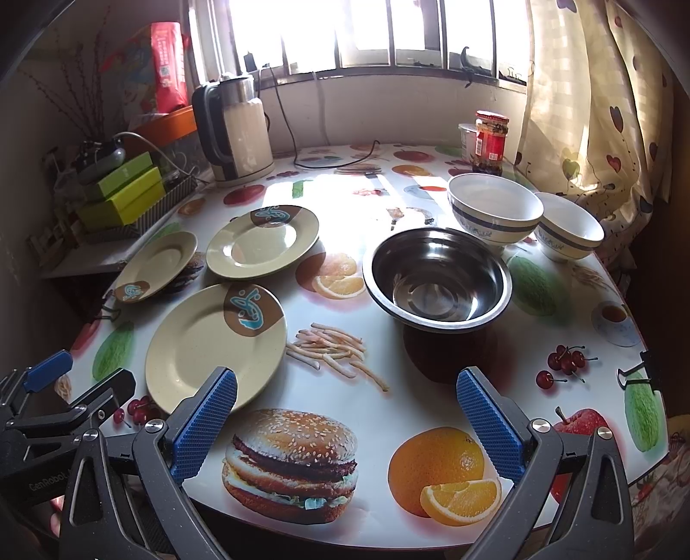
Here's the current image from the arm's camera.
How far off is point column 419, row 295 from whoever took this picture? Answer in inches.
Roughly 9.5 inches.
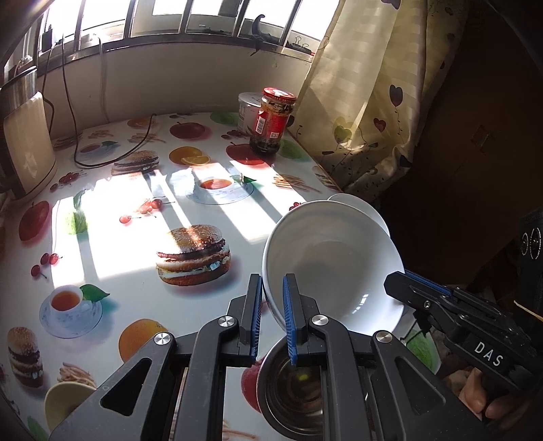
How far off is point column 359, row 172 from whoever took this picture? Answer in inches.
Roughly 22.8 inches.
